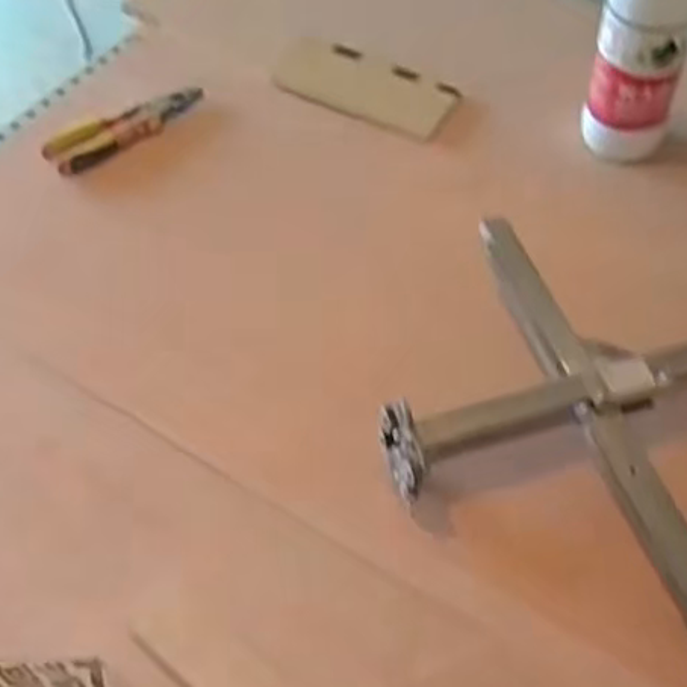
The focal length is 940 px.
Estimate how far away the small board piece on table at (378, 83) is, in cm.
108.6
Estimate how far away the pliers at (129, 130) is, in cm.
104.0
